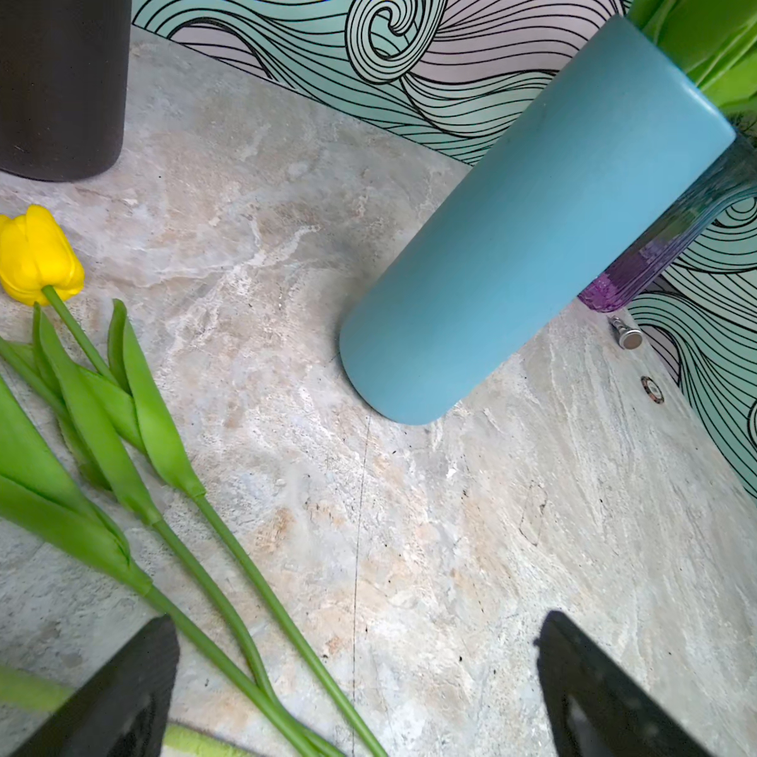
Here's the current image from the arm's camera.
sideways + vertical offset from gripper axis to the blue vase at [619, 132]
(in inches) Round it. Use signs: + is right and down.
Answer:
+4, -4
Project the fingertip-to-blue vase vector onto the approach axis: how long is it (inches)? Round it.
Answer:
5
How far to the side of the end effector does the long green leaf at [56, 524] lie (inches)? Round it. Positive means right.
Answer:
-5
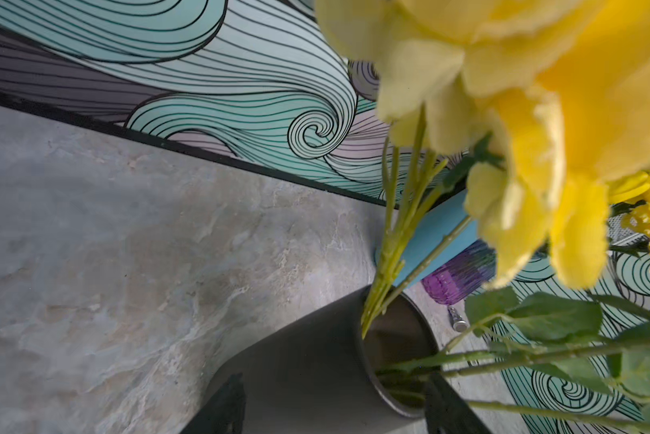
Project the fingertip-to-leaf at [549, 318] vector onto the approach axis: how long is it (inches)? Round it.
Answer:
2
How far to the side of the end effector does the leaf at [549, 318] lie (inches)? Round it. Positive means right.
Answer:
+5
